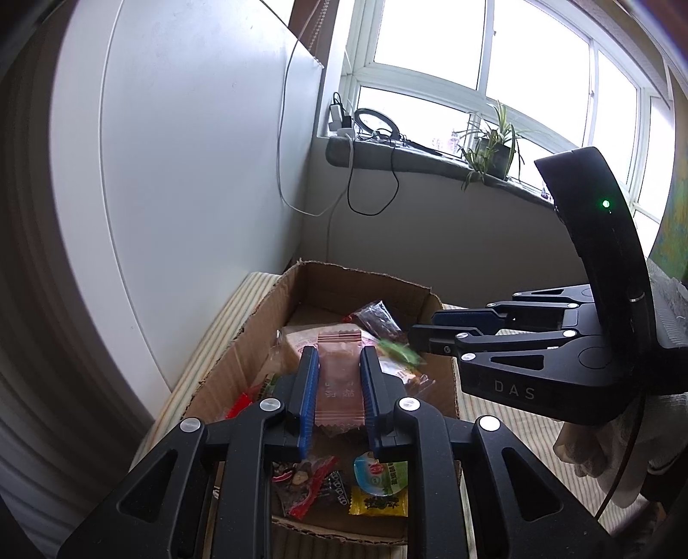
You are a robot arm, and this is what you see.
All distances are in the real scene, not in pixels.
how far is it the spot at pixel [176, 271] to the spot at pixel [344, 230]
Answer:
Roughly 57.1 cm in a straight line.
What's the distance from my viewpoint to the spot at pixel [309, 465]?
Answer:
The spot at pixel [309, 465] sits about 15.1 cm away.
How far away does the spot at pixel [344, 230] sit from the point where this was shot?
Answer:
About 73.5 cm.
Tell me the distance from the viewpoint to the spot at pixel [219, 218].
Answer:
It's about 27.4 cm away.
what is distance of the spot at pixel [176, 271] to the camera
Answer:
I'd say 20.6 cm.
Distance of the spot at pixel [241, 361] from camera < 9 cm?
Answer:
no
